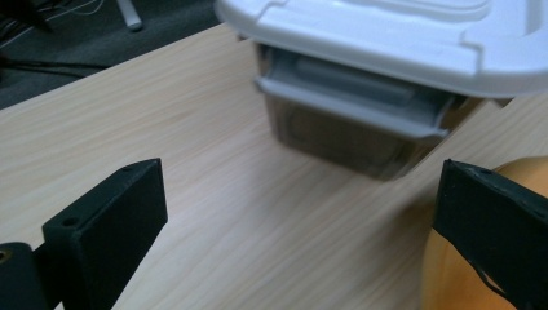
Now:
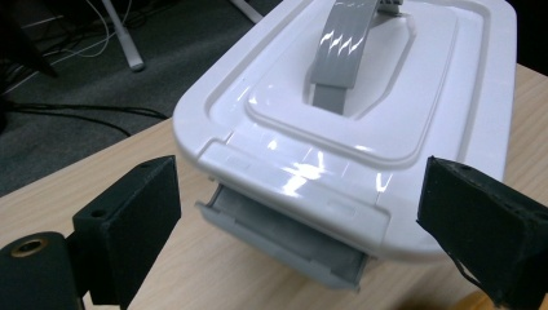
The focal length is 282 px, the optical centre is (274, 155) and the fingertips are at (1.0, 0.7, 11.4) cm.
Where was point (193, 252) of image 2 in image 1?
[201, 158]
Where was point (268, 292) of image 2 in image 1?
[278, 192]
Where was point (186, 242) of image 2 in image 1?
[195, 149]
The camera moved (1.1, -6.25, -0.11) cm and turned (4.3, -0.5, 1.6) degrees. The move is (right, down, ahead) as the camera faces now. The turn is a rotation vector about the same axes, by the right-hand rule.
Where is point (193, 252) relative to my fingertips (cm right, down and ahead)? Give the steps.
In image 1: (201, 158)
Lens distortion: small
Without the rotation = (201, 158) rotated by (-4.3, 0.5, -1.6) degrees = (204, 181)
Parallax in y = 181 − 252 = -71 px
Pixels from centre = 181 − 155 = 26 px
Depth = (focal length × move down − pixels from centre × move ahead) ÷ parallax = (282 × (-6.25) − 26 × (-0.11)) ÷ (-71) = (-1762.5 − (-2.86)) ÷ (-71) = -1759.64 ÷ (-71) = 24.8 cm
Right of the camera = (x − centre x) × depth ÷ focal length = (193 − 274) × 24.8 ÷ 282 = -7.1 cm
Down from the camera = (y − centre y) × depth ÷ focal length = (252 − 155) × 24.8 ÷ 282 = 8.5 cm
Offset = (right, down, depth) − fingertips = (-7.1, 8.5, 24.8) − (1.0, 0.7, 11.4) = (-8.1, 7.8, 13.4) cm
Is that point where the fingertips would close? no
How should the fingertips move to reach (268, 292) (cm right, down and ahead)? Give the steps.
In image 1: (278, 192)
Lens distortion: small
Without the rotation = (278, 192) rotated by (-4.3, 0.5, -1.6) degrees = (282, 214)
Parallax in y = 214 − 292 = -78 px
Pixels from centre = 214 − 155 = 59 px
Depth = (focal length × move down − pixels from centre × move ahead) ÷ parallax = (282 × (-6.25) − 59 × (-0.11)) ÷ (-78) = (-1762.5 − (-6.49)) ÷ (-78) = -1756.01 ÷ (-78) = 22.5 cm
Right of the camera = (x − centre x) × depth ÷ focal length = (268 − 274) × 22.5 ÷ 282 = -0.5 cm
Down from the camera = (y − centre y) × depth ÷ focal length = (292 − 155) × 22.5 ÷ 282 = 10.9 cm
Offset = (right, down, depth) − fingertips = (-0.5, 10.9, 22.5) − (1.0, 0.7, 11.4) = (-1.5, 10.2, 11.1) cm
Is that point where the fingertips would close? no
